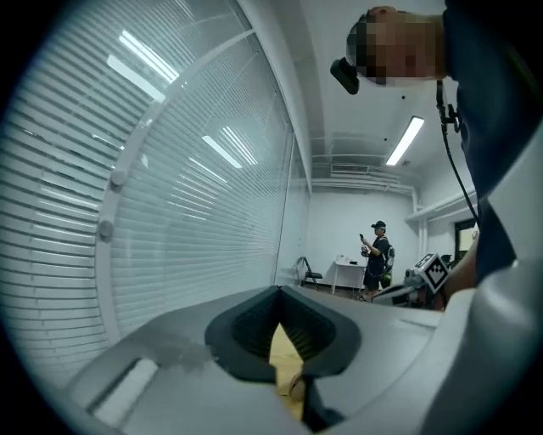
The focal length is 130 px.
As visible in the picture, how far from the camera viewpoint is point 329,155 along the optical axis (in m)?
2.816

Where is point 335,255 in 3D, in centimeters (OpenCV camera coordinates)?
(152.3, 89.0, 295.1)

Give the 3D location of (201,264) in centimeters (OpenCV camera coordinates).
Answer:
(-26.4, 16.4, 41.5)

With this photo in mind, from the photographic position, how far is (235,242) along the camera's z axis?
588 millimetres

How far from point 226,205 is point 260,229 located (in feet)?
1.083

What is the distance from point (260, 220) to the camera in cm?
78.3

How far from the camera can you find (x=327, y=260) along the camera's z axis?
2.984 m

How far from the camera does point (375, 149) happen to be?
216.9 cm

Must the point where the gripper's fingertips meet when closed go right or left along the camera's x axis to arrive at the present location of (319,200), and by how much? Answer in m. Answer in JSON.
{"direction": "right", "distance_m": 1.196}

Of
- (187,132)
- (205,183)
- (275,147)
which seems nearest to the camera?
(187,132)

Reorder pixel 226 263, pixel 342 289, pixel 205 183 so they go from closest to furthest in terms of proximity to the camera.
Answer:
pixel 205 183 < pixel 226 263 < pixel 342 289

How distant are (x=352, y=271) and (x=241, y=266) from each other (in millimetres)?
3143

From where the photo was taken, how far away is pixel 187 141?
0.996 ft

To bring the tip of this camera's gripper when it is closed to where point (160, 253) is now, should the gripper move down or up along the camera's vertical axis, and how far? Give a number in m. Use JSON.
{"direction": "down", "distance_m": 0.041}

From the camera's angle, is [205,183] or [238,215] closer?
[205,183]

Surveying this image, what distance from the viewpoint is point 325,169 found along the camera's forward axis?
3.132 m

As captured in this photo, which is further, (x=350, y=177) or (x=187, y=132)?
(x=350, y=177)

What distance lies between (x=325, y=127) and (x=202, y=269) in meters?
2.954

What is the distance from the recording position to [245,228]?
2.143 ft

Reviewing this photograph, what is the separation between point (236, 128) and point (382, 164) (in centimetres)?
356.8

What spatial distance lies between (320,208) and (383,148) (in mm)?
2071

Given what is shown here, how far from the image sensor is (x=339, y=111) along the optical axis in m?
1.724

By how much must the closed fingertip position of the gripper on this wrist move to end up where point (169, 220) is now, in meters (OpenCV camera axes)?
(-0.301, -0.051, 0.189)

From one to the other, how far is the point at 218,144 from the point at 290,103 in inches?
41.90

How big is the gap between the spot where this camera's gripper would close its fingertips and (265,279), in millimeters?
939

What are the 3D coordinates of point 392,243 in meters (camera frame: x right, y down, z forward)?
(2.982, 0.603, 2.533)

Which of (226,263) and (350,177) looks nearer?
(226,263)
